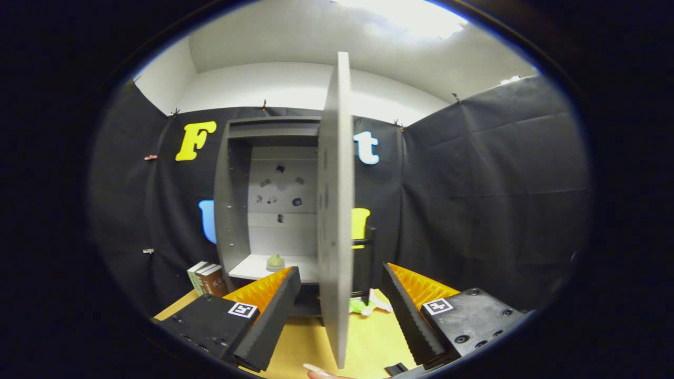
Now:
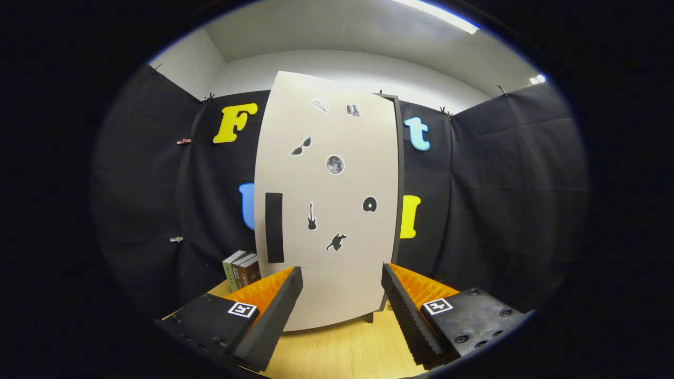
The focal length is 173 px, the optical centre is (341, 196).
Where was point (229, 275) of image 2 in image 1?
[194, 282]
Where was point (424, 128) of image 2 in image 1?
[374, 142]
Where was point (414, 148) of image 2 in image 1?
[362, 162]
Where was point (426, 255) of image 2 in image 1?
[381, 264]
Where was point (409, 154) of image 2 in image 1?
[359, 168]
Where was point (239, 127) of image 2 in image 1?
[198, 145]
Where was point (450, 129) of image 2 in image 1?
[402, 141]
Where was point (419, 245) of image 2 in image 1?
[371, 254]
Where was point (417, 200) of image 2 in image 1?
[366, 212]
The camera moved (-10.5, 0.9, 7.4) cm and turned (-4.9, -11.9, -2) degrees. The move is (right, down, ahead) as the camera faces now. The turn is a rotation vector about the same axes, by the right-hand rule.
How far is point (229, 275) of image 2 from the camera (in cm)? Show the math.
In image 1: (194, 282)
Lens distortion: too large to triangulate
Estimated depth ≈ 54.7 cm
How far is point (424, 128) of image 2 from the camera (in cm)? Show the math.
In image 1: (374, 142)
Lens distortion: too large to triangulate
Estimated depth ≈ 130.7 cm
